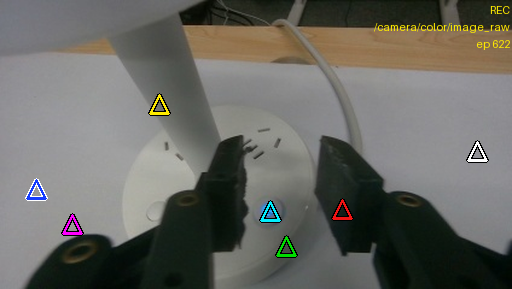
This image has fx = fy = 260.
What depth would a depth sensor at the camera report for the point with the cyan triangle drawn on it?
Depth: 13.8cm.
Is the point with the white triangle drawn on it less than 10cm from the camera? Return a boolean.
False
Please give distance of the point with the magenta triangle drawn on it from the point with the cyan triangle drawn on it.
roughly 14.3cm
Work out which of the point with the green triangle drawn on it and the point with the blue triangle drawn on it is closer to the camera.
The point with the green triangle drawn on it is in front.
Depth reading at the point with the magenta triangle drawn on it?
Somewhere near 18.2cm.
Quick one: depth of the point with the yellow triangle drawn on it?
Roughly 9.8cm from the viewpoint.
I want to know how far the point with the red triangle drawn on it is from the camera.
Depth: 8.0cm.
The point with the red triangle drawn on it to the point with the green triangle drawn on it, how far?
The distance is about 6.0cm.
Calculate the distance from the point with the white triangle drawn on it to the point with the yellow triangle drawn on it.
Straight line: 20.3cm.
